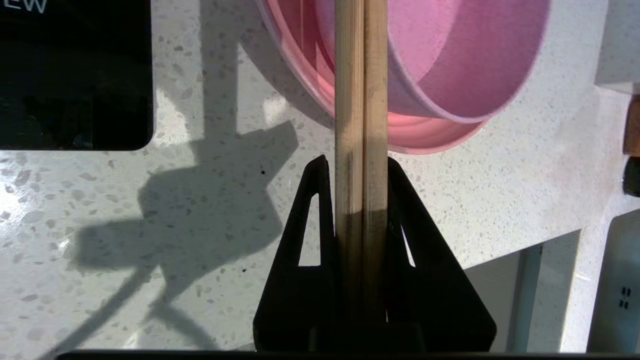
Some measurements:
Does point (576, 144) lie farther from the camera than point (298, 141)? Reply YES or NO.
YES
Does point (207, 332) lie farther from the camera than point (280, 23)? Reply YES or NO.
YES
Does point (85, 63) lie farther from the camera than point (247, 44)? Reply YES or NO.
NO
does the camera sit more than 7.3 centimeters from point (178, 61)
Reply YES or NO.
YES
